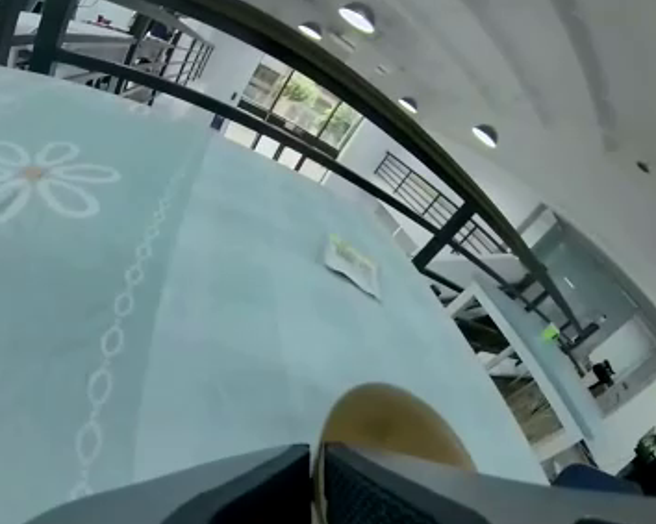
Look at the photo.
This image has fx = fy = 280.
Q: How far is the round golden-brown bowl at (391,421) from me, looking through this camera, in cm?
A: 12.8 cm
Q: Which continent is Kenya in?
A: Kenya is in Africa.
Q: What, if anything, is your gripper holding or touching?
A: It appears to be holding a rounded, golden-brown object by its edge.
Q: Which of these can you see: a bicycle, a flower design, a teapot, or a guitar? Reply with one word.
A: Flower
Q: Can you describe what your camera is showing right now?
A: A tilted view over a pale blue-green tabletop with a flower pattern, with a small packet on it, a rounded tan object at the gripper, and a bright room with dark railings and ceiling lights behind.
